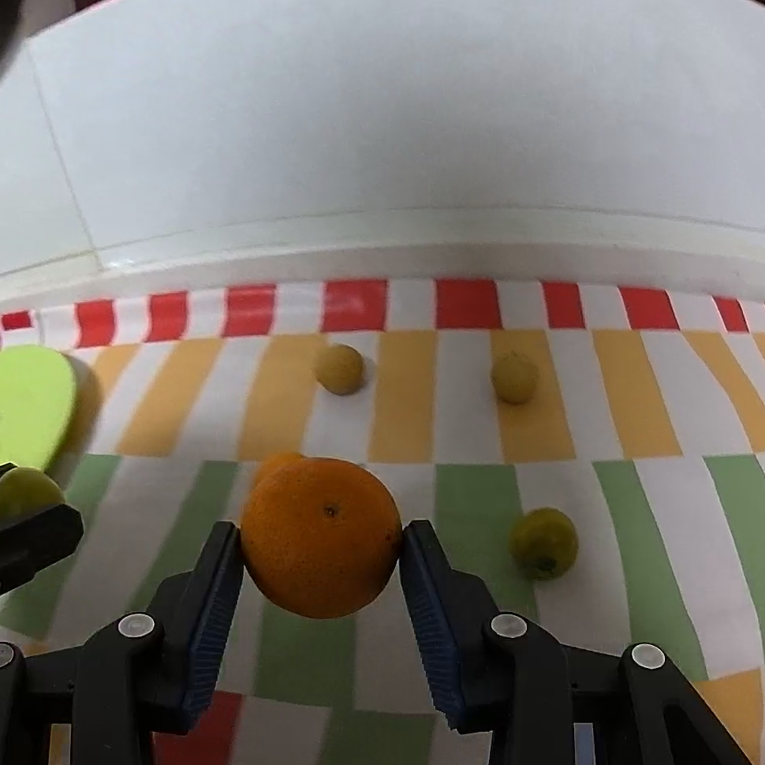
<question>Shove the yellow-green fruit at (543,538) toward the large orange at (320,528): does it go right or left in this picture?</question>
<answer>Left</answer>
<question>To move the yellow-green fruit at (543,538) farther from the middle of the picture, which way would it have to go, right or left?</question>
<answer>Right</answer>
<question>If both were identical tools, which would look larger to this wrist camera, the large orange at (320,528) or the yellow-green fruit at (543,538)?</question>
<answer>The large orange</answer>
